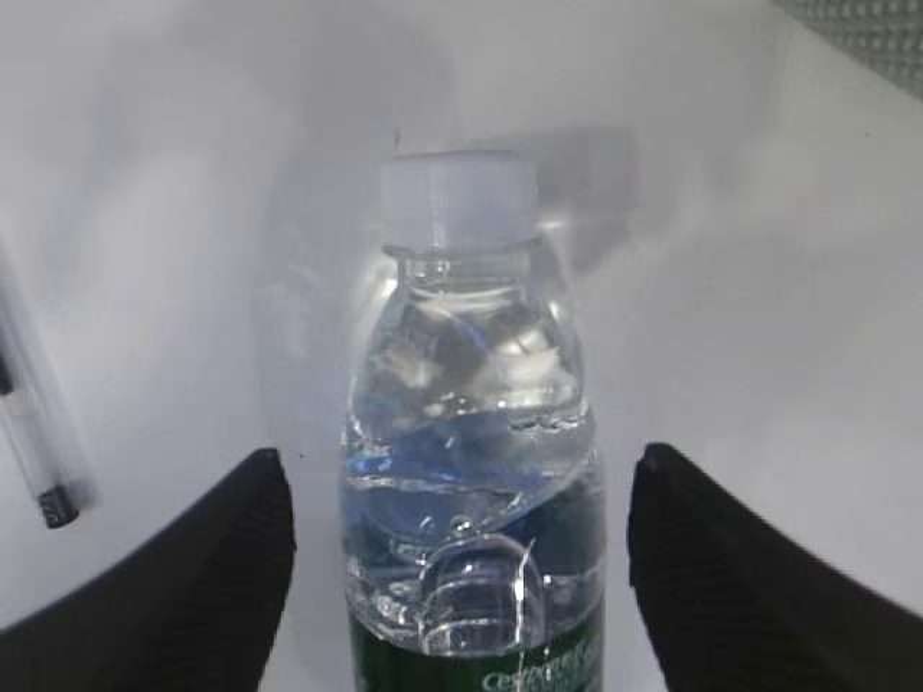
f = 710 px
The side offset from the fingertips to the bottle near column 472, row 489 works out to 3 mm right.
To be aimed dead at the white cap, I should move in my camera view up.
The forward offset of the bottle from the gripper's fingertips along the tool axis is 12 mm.
The gripper's remaining advance to be level with the white cap is 70 mm.
